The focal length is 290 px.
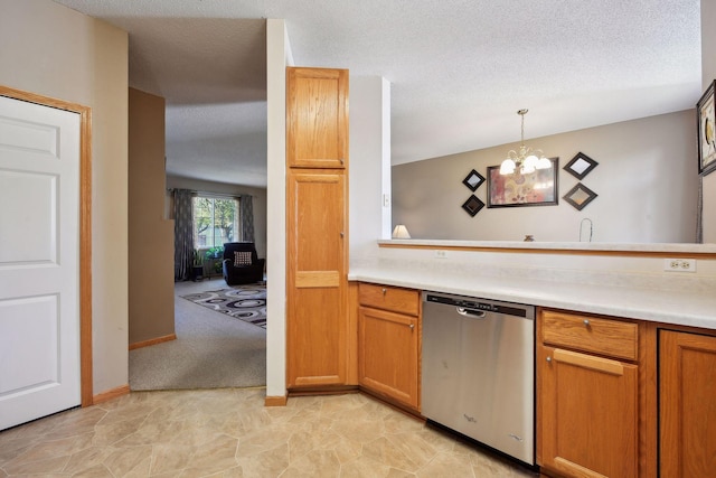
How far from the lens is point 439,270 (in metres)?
2.27

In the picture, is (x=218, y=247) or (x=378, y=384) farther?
(x=218, y=247)

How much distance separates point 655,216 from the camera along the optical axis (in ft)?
12.1

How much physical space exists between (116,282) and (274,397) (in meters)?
1.42

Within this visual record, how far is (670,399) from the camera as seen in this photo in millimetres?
1081

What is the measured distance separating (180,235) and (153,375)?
5858mm

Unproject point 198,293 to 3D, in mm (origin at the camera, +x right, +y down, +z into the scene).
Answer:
(-3149, 1083, 5766)

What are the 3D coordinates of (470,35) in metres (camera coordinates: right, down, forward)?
(0.84, -1.52, 2.19)

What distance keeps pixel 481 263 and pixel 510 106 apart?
95.2 inches

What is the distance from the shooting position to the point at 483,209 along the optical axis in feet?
16.6

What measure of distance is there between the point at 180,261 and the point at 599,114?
8587mm

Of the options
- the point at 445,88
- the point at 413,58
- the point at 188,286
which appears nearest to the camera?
the point at 413,58

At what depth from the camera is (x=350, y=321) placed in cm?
211

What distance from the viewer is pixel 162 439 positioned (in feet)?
5.41

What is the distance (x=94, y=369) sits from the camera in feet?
6.62

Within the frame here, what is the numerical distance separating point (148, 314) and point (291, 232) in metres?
2.21

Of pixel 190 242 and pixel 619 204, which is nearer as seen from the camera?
pixel 619 204

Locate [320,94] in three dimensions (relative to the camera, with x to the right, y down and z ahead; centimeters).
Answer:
(-27, -105, 212)

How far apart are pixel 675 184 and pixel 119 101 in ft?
19.0

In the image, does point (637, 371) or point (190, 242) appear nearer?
point (637, 371)

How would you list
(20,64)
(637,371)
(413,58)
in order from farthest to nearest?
1. (413,58)
2. (20,64)
3. (637,371)

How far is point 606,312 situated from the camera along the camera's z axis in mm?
1181

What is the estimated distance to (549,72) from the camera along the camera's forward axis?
272 centimetres
